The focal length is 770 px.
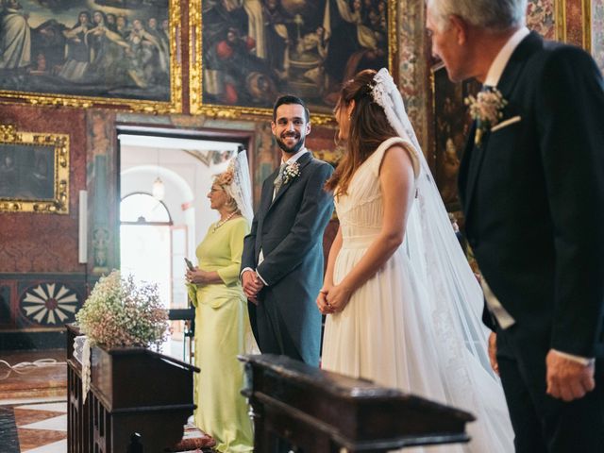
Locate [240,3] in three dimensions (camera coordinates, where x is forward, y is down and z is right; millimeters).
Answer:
(12906, -3740, -1036)

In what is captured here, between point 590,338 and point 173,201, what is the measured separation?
817 inches

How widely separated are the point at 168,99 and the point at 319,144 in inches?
104

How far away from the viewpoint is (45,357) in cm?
1040

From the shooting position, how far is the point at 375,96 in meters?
3.50

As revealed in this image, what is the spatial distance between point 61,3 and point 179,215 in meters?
10.5

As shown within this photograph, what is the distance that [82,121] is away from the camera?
39.1 ft

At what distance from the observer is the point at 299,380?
1766 mm

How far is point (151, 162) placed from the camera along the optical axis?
21.6m

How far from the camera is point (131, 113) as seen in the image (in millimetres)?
12172

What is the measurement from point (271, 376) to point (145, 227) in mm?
21076

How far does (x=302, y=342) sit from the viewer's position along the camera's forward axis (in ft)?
14.5

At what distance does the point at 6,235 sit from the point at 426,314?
9355 millimetres

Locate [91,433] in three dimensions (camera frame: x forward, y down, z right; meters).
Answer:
(3.91, 1.05, -1.07)

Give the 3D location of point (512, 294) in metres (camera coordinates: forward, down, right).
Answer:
(1.98, 0.18, 0.54)

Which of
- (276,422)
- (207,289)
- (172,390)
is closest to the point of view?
(276,422)

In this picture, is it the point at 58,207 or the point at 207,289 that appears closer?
the point at 207,289

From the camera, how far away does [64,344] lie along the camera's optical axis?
11555 mm

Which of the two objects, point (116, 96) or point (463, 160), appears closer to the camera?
point (463, 160)

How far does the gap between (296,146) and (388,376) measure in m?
1.96

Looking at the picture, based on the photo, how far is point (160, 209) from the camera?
73.5 feet

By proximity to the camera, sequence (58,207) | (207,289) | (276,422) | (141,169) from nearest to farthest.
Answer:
(276,422) → (207,289) → (58,207) → (141,169)
